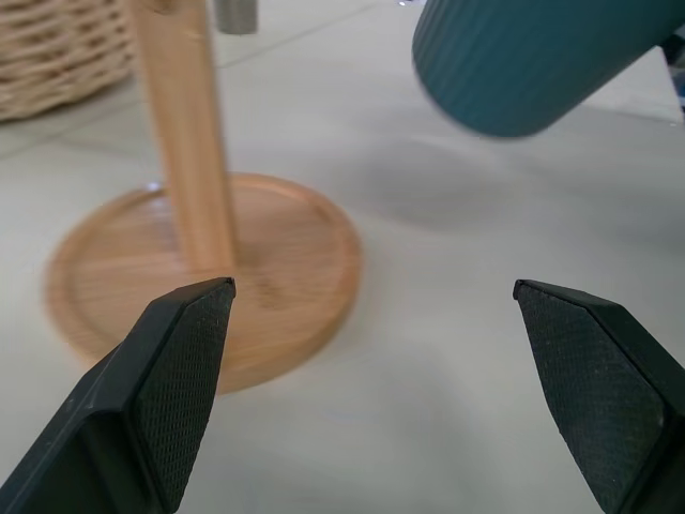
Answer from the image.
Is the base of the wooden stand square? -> No, the base is round.
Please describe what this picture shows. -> The picture shows two dark gripper fingers above a pale surface, with a wooden stand on a round base, a ribbed teal object at the upper right, and part of a woven basket at the upper left.
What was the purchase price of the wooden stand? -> The price of the wooden stand cannot be determined from the photo.
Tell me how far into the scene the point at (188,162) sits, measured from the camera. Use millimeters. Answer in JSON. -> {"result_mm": 145}
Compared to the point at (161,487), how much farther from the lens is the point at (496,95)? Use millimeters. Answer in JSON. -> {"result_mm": 98}
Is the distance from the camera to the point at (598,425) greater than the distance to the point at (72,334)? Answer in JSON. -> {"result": false}
